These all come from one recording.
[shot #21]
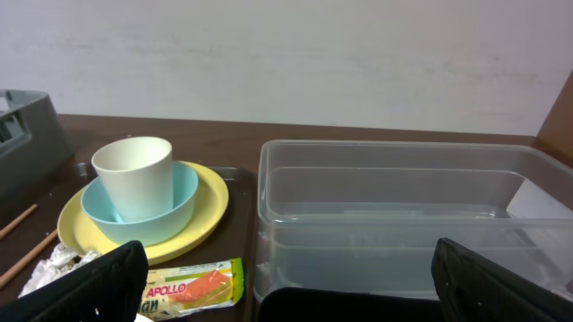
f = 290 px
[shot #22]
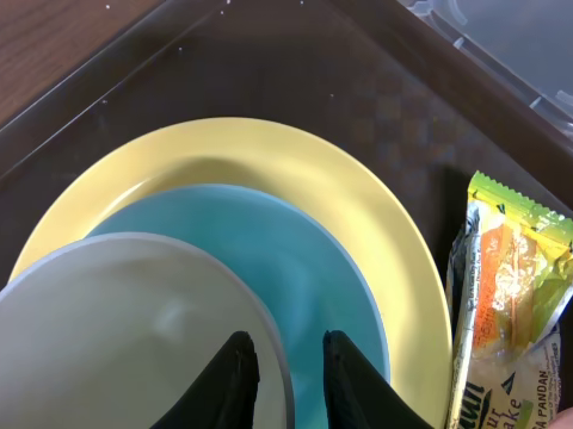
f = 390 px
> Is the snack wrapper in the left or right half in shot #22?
Right.
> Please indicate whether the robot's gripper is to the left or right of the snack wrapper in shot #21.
Right.
